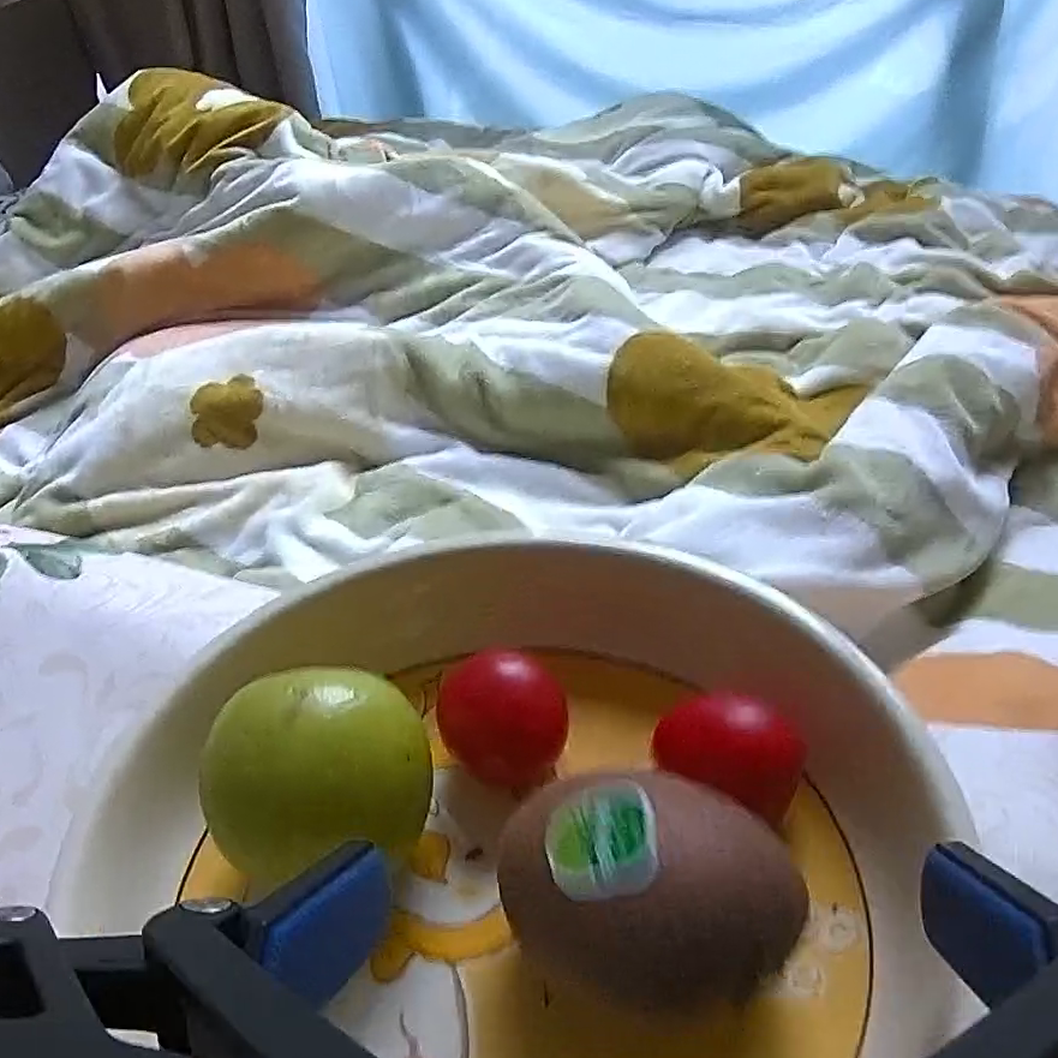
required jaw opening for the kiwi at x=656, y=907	2.3 in.
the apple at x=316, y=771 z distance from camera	6.6 in.
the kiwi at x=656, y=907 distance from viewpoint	5.8 in.
